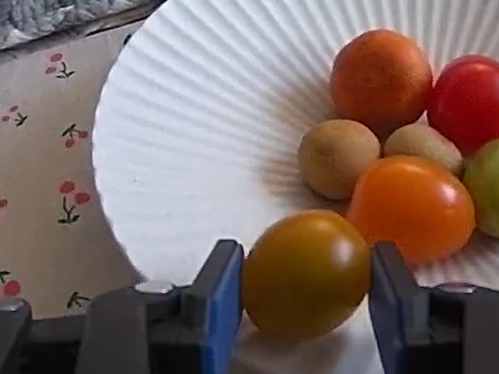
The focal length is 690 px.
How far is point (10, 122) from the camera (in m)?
0.273
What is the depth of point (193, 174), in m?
0.215
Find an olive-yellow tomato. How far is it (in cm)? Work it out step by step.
Location: (306, 273)
Edge pixels: (306, 211), (306, 338)
Size in the image = 338 - 211 = 127 px
Real size: about 2.9 cm
Distance from the camera = focal length * real size / size in the image = 690 * 2.9 / 127 = 15.8 cm
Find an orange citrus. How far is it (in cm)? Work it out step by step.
Location: (378, 71)
Edge pixels: (335, 55), (425, 108)
Size in the image = sqrt((425 - 335)^2 + (108 - 55)^2) = 104 px
Real size: about 3.6 cm
Distance from the camera = focal length * real size / size in the image = 690 * 3.6 / 104 = 23.9 cm
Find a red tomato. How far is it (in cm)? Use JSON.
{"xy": [479, 104], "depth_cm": 22.7}
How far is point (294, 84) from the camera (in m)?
0.259
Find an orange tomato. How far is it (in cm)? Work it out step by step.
Location: (411, 210)
Edge pixels: (360, 177), (467, 242)
Size in the image = sqrt((467 - 360)^2 + (242 - 177)^2) = 125 px
Real size: about 3.8 cm
Distance from the camera = focal length * real size / size in the image = 690 * 3.8 / 125 = 21.0 cm
